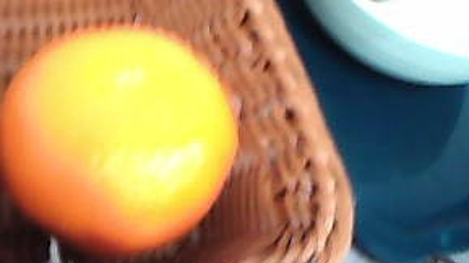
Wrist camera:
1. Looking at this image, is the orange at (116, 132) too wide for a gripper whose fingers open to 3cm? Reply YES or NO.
YES.
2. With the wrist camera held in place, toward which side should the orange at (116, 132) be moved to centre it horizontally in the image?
Right.
